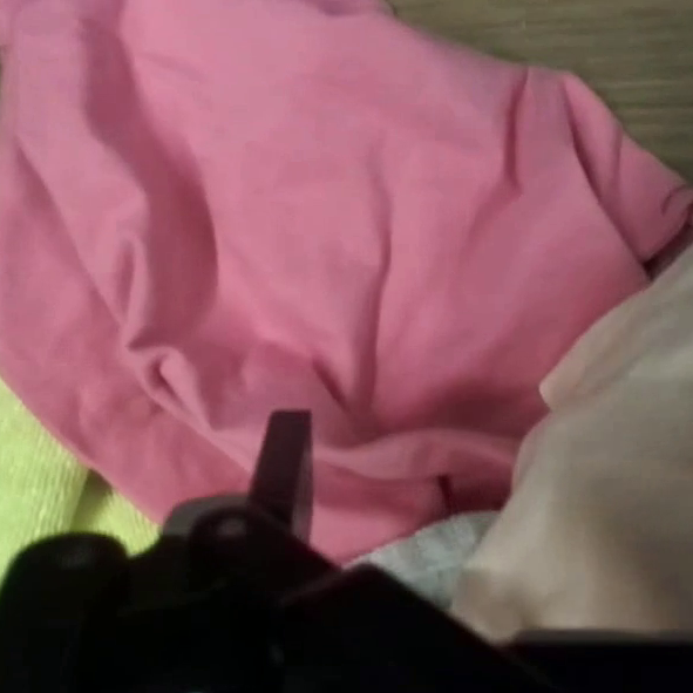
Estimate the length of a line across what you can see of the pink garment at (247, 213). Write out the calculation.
Real size ~ 14.8 cm
Edge pixels: (71, 449), (394, 18)
Size in the image = sqrt((394 - 71)**2 + (449 - 18)**2) = 539 px
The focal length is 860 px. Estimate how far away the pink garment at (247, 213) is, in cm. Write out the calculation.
Distance = focal length * real size / size in the image = 860 * 14.8 / 539 = 23.6 cm
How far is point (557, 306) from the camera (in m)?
0.235
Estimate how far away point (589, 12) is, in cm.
26.3
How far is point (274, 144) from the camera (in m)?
0.235
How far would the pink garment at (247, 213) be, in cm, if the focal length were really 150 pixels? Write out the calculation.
Distance = focal length * real size / size in the image = 150 * 14.8 / 539 = 4.1 cm
